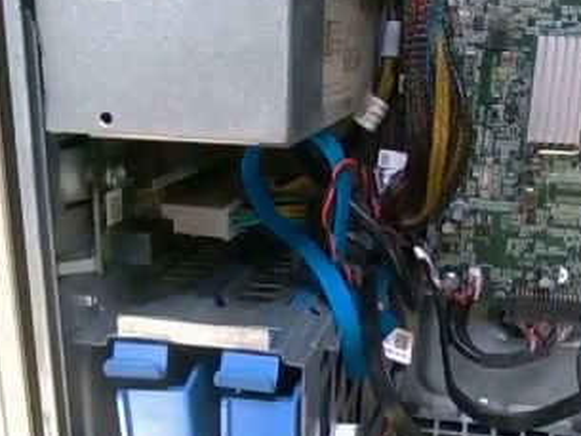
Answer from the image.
Along the camera's viewing axis, pixel (x=18, y=427) is 0.421 m out.
Along the camera's viewing axis, pixel (x=420, y=204) is 0.253 m out.
Along the camera's viewing axis, pixel (x=526, y=212) is 0.308 m out.
Along the camera's viewing axis, pixel (x=381, y=2) is 0.303 m out.
Along the camera's viewing axis, pixel (x=56, y=364) is 0.208 m out.
Along the camera's viewing axis, pixel (x=256, y=44) is 0.175 m out.
